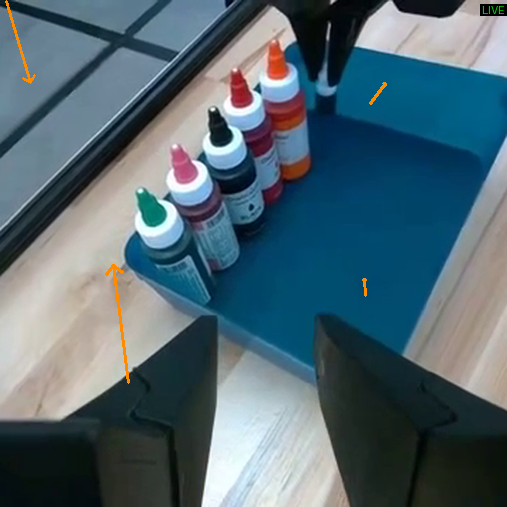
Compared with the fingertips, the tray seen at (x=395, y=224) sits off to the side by 4.7in to the right.
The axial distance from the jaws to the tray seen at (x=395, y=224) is 9.7in.
